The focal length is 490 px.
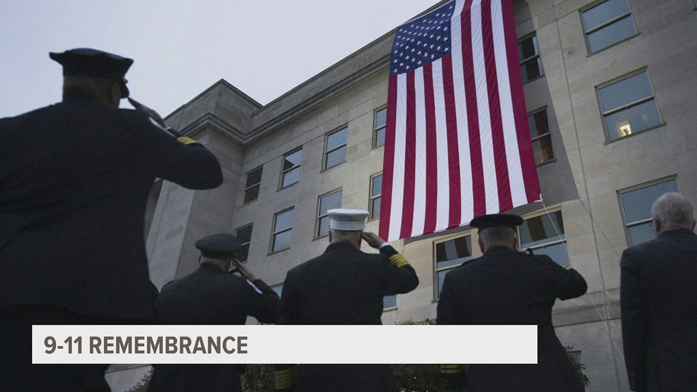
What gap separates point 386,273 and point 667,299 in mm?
1982

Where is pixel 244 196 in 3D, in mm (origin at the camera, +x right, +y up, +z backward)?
(-5088, -27, -23953)

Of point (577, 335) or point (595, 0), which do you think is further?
point (595, 0)

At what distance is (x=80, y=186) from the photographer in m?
1.94

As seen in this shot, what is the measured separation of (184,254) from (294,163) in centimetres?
640

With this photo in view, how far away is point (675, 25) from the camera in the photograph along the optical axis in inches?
496

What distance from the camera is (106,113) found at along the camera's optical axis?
212 cm

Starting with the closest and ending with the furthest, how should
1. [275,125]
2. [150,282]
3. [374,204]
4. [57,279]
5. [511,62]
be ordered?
[57,279] < [150,282] < [511,62] < [374,204] < [275,125]

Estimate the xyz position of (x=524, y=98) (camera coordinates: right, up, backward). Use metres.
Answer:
(4.50, 2.50, -12.51)

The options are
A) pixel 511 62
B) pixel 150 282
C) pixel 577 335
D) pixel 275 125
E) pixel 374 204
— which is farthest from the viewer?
pixel 275 125

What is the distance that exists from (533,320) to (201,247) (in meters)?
2.66

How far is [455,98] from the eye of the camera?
13867 mm

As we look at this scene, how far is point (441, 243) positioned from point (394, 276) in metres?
11.4

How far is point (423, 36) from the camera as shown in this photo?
53.2 ft

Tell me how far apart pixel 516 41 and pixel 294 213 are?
1083 cm

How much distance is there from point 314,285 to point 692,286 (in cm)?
265

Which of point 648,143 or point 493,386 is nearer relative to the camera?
point 493,386

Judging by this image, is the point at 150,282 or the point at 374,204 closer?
the point at 150,282

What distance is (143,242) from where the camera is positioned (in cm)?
204

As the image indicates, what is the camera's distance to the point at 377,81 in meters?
20.2

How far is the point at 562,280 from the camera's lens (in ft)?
11.9

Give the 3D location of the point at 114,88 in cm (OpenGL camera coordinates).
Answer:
(-108, 50, -225)

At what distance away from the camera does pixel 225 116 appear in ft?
84.7
